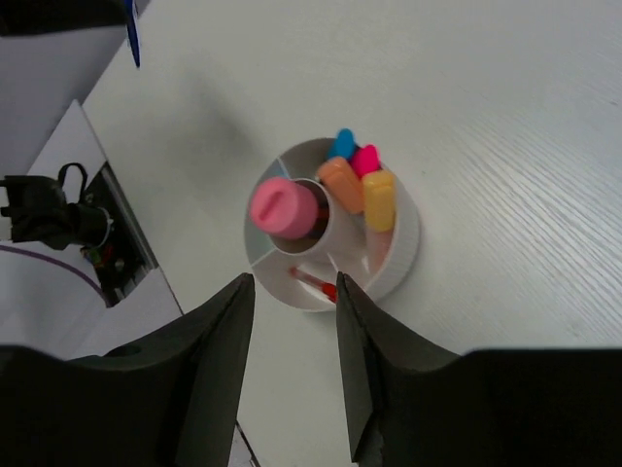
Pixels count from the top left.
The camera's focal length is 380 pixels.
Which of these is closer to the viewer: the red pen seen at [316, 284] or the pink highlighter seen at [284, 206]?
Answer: pink highlighter
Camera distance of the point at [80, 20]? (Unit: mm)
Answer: 260
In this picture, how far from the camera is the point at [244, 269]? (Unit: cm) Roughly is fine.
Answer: 47
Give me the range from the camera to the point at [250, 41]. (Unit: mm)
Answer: 519
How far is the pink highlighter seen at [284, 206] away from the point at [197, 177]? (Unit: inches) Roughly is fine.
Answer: 12
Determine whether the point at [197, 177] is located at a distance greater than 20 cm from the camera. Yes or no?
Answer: yes
